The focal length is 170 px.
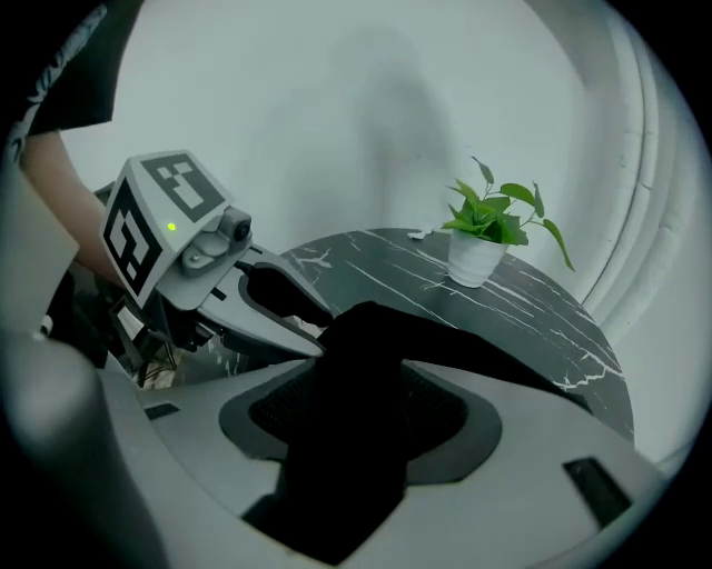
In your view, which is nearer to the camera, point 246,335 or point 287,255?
point 246,335

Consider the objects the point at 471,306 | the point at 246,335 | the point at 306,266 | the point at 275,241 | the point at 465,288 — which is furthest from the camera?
the point at 275,241

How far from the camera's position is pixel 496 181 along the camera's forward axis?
409mm

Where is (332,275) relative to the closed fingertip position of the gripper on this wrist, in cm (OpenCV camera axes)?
(-3.7, -6.7, 20.8)

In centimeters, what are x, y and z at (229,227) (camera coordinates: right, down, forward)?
(-9.4, -4.2, 10.6)

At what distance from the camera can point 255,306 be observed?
0.360ft

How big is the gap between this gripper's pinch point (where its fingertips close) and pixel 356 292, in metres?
0.170

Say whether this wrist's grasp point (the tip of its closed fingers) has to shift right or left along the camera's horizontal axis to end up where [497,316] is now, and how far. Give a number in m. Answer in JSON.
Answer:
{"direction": "right", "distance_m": 0.238}

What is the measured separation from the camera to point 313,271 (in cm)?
32.5

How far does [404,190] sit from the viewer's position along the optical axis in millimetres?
469

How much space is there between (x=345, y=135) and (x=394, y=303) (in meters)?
0.461

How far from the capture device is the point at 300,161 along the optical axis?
409 mm

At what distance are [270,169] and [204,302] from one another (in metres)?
0.502

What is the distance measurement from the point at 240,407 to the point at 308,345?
0.074m

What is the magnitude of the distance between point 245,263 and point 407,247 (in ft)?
1.242

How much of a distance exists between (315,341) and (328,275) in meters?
0.196

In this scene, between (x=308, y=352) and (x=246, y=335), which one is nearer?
(x=246, y=335)

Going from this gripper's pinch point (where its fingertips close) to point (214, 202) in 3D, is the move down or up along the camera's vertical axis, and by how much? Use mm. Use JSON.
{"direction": "up", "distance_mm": 112}

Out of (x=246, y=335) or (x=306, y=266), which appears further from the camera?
(x=306, y=266)

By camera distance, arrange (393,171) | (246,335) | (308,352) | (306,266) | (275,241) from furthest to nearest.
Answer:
(275,241) > (393,171) > (306,266) > (308,352) > (246,335)

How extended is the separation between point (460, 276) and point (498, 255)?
78 millimetres

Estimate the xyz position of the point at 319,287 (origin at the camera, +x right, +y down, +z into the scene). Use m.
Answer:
(-0.060, 0.008, 0.283)

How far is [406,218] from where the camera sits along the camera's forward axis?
0.522 m

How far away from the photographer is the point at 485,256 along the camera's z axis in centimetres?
22.7

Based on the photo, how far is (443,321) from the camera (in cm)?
21.9

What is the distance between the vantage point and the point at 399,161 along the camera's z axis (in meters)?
0.417

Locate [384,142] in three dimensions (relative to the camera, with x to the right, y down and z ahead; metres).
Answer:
(0.082, -0.391, 0.387)
